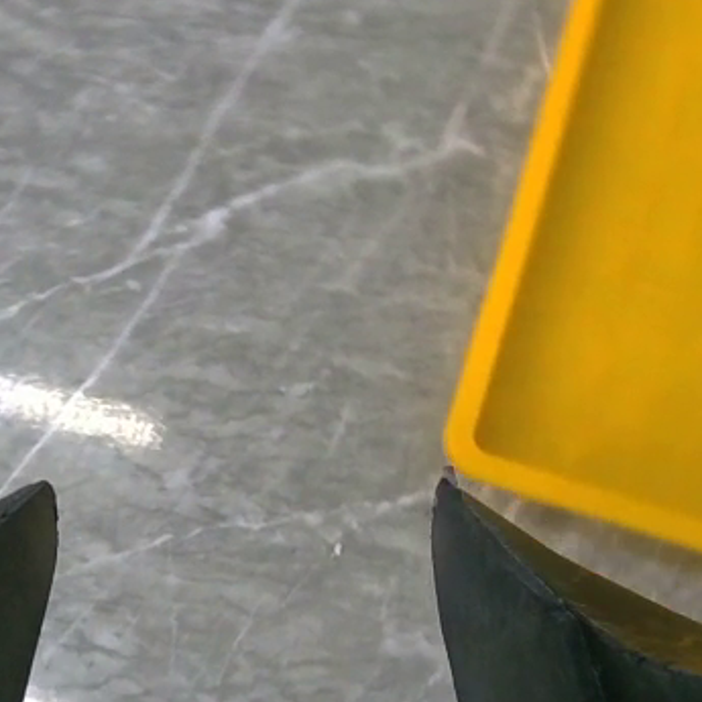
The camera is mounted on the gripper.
[request] Is the gripper more to the left than the yellow tray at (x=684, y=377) is?
[A] No
[B] Yes
[reply] [B] Yes
[request] Estimate how much forward motion is left before the fingertips draw even with the yellow tray.
[A] 9.8 cm
[B] 19.0 cm
[C] 5.0 cm
[D] 2.6 cm
[reply] [B] 19.0 cm
